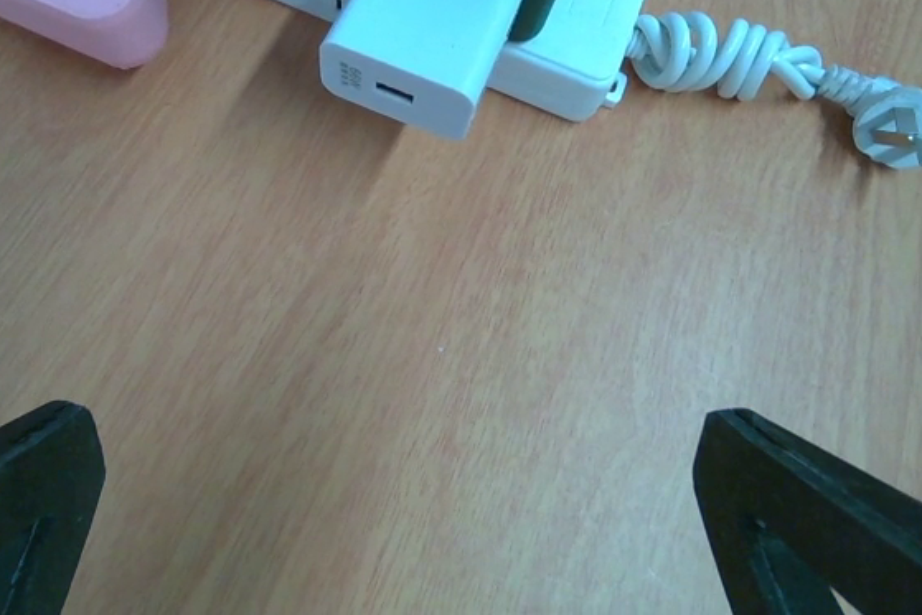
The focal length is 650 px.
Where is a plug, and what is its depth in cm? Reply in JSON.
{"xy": [889, 116], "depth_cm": 25.2}
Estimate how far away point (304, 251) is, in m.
0.232
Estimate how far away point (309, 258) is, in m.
0.231
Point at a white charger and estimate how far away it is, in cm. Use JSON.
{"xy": [409, 53], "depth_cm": 18.8}
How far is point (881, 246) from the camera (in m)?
0.252
